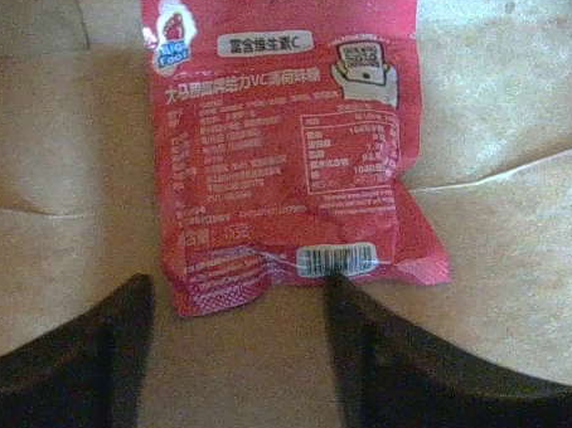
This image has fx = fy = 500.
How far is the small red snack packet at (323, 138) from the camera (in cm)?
15.7
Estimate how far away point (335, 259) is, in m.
0.142
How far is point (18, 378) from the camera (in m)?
0.074
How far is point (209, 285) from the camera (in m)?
0.145
